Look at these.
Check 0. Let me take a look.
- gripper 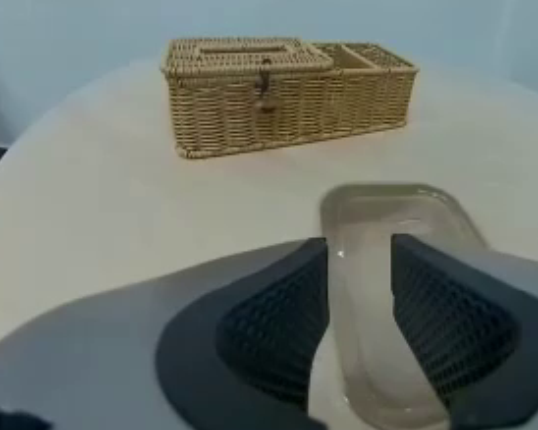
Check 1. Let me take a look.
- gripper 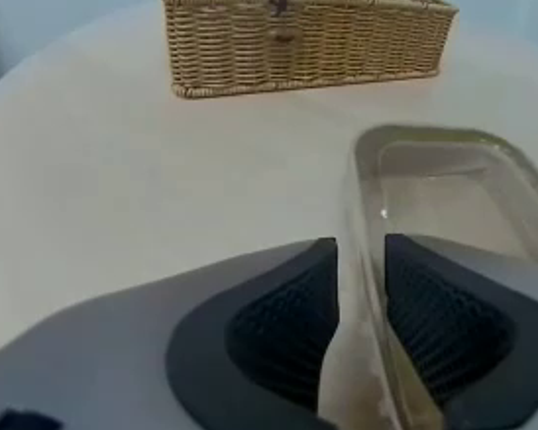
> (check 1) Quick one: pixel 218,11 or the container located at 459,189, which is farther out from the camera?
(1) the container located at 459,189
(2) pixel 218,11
2
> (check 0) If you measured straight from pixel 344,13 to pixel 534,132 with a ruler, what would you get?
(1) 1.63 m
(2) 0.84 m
2
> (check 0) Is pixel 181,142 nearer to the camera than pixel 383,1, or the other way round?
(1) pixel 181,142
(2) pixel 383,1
1
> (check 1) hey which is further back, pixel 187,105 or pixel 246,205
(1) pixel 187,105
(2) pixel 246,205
1
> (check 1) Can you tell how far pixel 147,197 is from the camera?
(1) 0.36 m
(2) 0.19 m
2
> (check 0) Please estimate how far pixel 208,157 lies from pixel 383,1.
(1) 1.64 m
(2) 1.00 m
2
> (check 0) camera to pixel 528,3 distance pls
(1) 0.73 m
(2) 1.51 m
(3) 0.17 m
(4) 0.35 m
1
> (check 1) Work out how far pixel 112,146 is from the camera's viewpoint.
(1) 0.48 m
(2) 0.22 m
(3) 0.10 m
2
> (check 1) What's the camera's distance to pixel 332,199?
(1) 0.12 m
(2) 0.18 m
2
